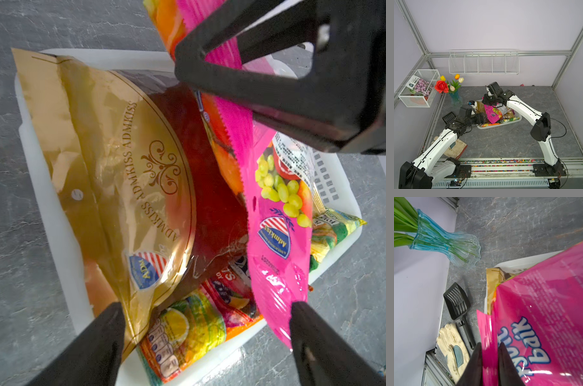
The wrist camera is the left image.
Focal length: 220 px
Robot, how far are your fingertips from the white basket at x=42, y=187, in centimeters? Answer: 13.1
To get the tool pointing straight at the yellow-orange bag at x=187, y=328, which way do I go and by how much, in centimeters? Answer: 1.2 left, then 6.9 down
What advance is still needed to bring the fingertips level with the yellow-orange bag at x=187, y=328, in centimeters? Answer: 3.7
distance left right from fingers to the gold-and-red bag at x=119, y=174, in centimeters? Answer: 6.3 left
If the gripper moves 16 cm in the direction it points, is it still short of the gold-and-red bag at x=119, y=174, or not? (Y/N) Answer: N
